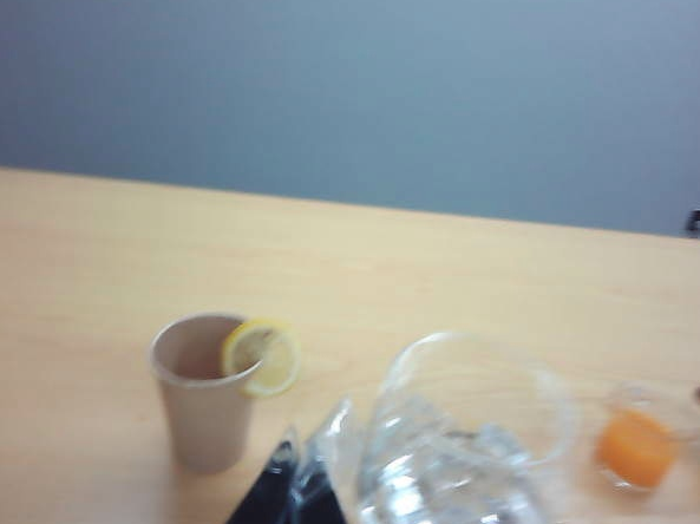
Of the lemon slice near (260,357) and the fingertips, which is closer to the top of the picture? the lemon slice near (260,357)
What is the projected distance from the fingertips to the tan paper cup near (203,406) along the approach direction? 17.8 centimetres
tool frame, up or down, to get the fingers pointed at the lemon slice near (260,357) down
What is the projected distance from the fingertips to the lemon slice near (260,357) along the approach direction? 20.3 centimetres
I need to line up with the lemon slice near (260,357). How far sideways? left: 5.0 centimetres
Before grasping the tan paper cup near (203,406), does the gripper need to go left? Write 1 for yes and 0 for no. 1
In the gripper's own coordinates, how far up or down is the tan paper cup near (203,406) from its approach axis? down: 16.6 centimetres
